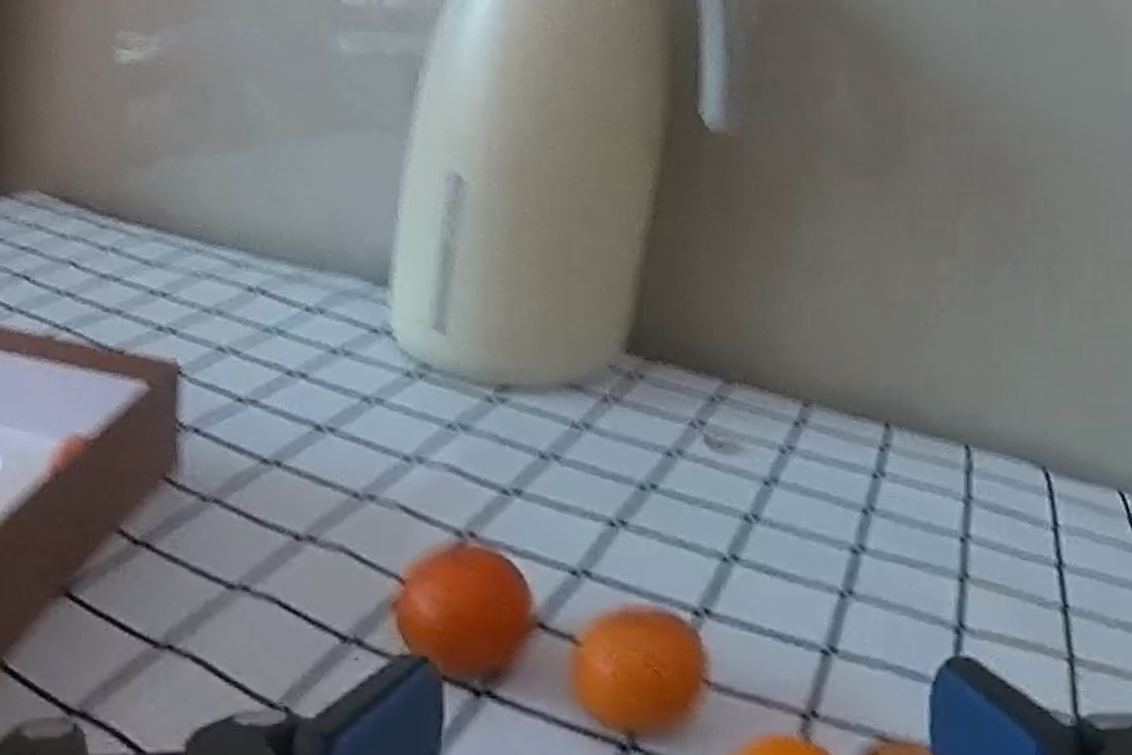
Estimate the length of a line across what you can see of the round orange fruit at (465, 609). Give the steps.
True size ~ 4.1 cm
Opposite edges: (403, 578), (525, 639)
Size in the image = sqrt((525 - 403)**2 + (639 - 578)**2) = 136 px
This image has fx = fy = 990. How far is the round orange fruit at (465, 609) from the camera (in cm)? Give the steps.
Distance from the camera = focal length * true size / size in the image = 990 * 4.1 / 136 = 29.8 cm
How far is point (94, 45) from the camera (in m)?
0.641
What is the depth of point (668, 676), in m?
0.276
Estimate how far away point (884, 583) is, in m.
0.397
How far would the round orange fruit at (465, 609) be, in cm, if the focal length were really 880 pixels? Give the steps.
Distance from the camera = focal length * true size / size in the image = 880 * 4.1 / 136 = 26.5 cm
